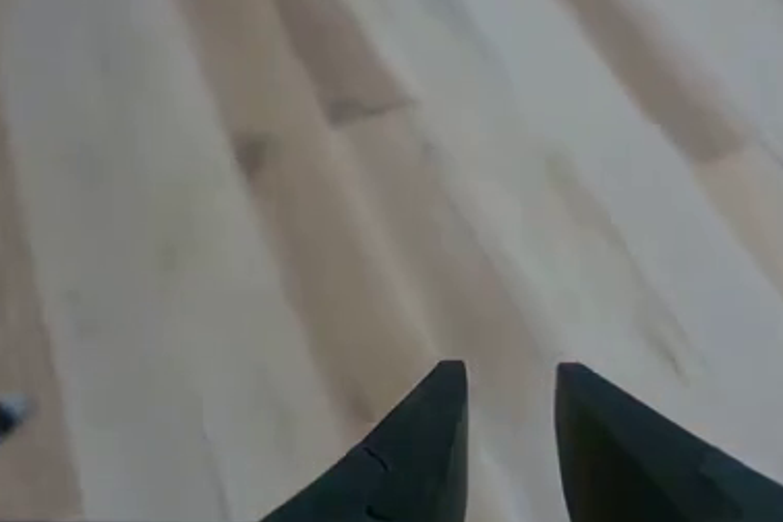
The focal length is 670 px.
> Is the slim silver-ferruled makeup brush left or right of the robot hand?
left
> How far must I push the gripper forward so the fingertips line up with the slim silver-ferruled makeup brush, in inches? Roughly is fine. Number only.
4
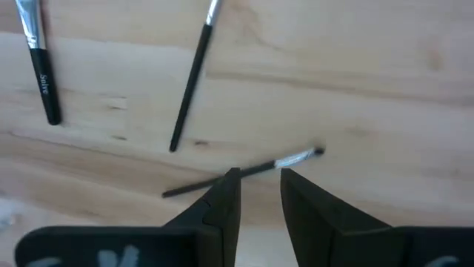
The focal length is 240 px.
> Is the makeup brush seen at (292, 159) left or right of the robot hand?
right
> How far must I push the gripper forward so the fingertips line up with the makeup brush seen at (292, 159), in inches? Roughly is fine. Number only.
3
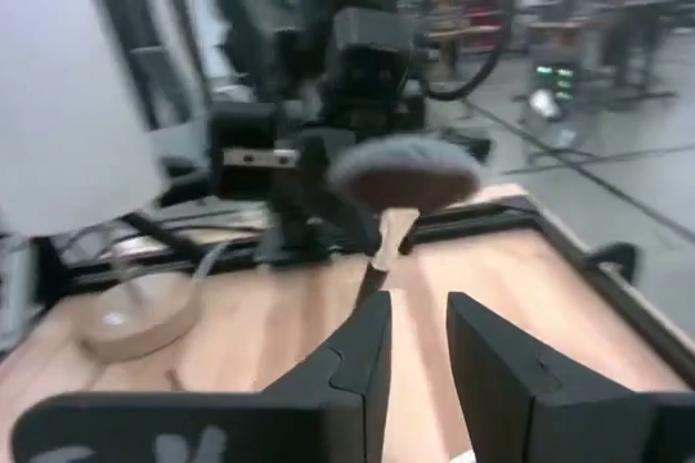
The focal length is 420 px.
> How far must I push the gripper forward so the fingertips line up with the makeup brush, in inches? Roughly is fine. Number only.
3
